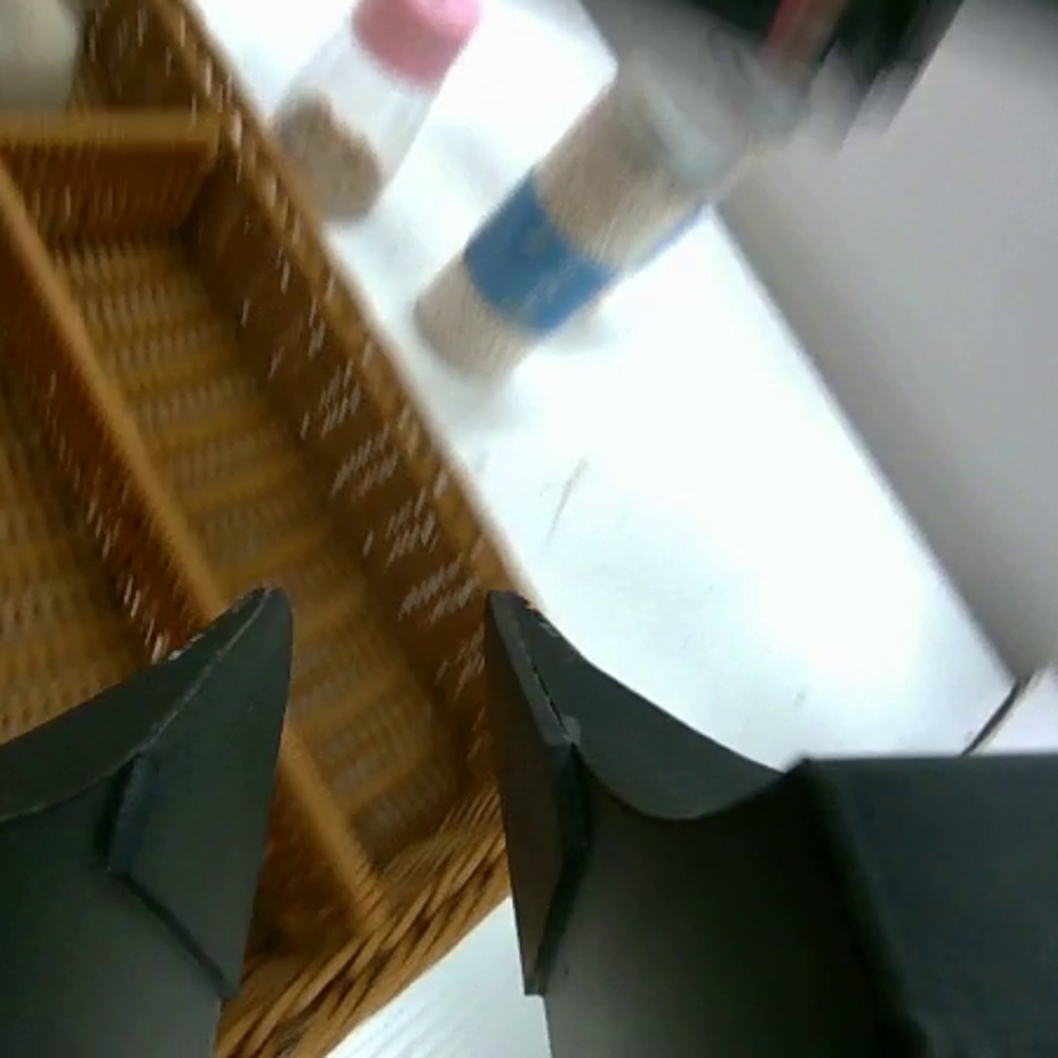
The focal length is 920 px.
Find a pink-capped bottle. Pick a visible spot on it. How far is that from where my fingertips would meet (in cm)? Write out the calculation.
Where the fingertips would meet: at (384, 611), depth ≈ 14.9 cm
Pink-capped bottle: at (349, 120), depth ≈ 39.4 cm
Ahead = object depth - fingertip depth = 39.4 - 14.9 = 24.5 cm
Right of the fingertips ≈ -2.3 cm
Down from the fingertips ≈ -18.5 cm
Total distance = sqrt(ahead^2 + right^2 + down^2) = sqrt(24.5^2 + (-2.3)^2 + (-18.5)^2) = 30.8 cm
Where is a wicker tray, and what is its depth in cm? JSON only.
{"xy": [43, 385], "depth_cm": 27.9}
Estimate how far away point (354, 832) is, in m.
0.289
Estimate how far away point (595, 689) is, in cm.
9.8
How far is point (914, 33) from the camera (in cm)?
16.0
